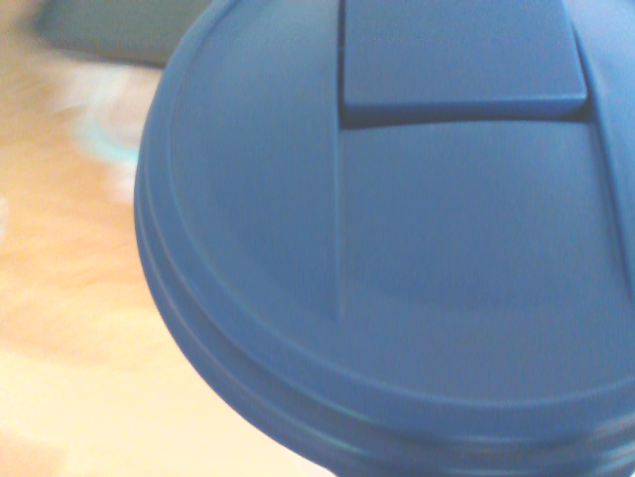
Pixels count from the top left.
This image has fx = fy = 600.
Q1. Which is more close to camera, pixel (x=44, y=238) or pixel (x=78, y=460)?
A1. pixel (x=78, y=460)

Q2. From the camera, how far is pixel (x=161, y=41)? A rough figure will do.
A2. 0.54 metres

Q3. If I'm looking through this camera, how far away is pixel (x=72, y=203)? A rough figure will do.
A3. 0.48 metres

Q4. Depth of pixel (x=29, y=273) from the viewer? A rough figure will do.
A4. 0.45 metres

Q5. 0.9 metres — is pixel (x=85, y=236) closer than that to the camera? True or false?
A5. true

